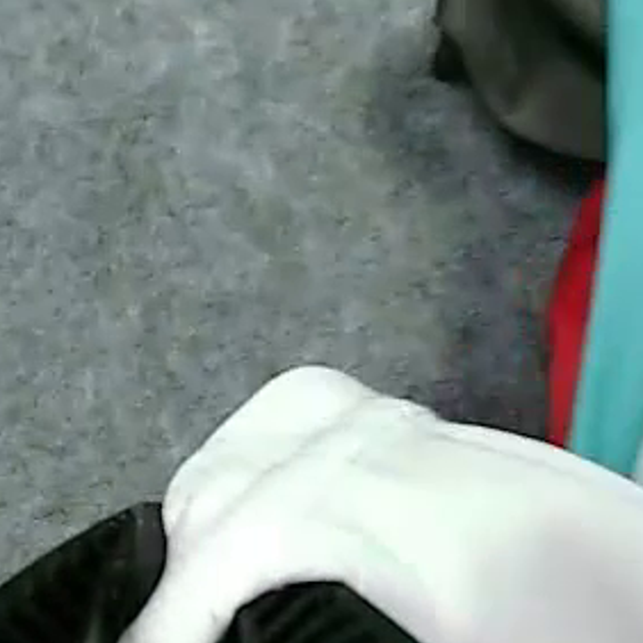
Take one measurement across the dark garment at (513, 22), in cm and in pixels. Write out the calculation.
Real span ≈ 3.0 cm
Opposite edges: (436, 23), (603, 21)
Apparent span = √((603 − 436)² + (23 − 21)²) = 167 px
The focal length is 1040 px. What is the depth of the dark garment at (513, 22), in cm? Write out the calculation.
Depth = focal length × real span ÷ apparent span = 1040 × 3.0 ÷ 167 = 18.7 cm
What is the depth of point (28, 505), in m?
0.21
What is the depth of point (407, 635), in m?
0.10
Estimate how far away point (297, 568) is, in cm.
12.1
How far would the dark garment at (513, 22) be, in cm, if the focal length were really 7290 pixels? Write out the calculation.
Depth = focal length × real span ÷ apparent span = 7290 × 3.0 ÷ 167 = 131.0 cm
